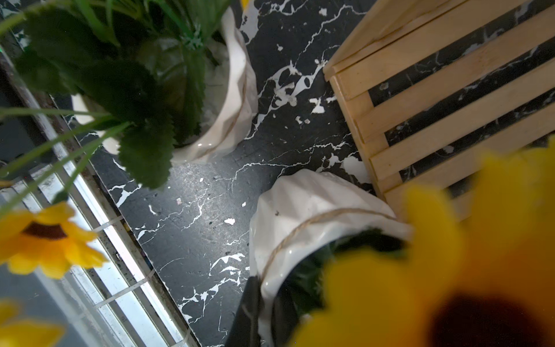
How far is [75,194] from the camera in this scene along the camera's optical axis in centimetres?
17.5

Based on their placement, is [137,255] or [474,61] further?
[137,255]

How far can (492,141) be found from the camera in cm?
15.3

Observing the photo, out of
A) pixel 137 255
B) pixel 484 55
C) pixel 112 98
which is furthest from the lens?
pixel 137 255

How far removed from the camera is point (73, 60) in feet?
0.25

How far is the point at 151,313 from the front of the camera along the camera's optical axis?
0.20 m

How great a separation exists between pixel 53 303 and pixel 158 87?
0.783ft

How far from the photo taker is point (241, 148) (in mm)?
170

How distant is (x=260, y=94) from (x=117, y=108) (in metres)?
0.11

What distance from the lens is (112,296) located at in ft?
0.63

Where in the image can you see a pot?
(300, 210)

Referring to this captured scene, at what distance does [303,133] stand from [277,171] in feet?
0.12

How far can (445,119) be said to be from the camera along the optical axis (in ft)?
0.49

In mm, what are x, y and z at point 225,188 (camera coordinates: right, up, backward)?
(-40, -11, -176)

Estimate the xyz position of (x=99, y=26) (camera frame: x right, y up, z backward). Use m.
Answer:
(-0.065, 0.054, -0.075)

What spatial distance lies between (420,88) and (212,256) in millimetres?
218

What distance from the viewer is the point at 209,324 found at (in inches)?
7.83
